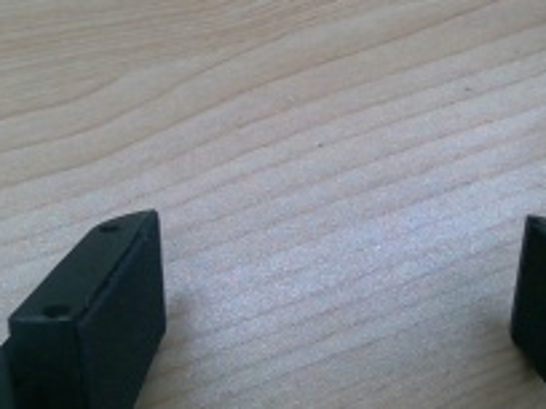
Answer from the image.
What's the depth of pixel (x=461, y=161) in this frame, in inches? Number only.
4.9
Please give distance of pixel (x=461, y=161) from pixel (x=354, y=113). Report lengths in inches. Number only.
1.0
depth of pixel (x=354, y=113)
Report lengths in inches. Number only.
5.2
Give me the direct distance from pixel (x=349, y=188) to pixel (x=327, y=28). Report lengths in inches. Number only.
1.9
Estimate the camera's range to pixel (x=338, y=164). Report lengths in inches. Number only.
4.9
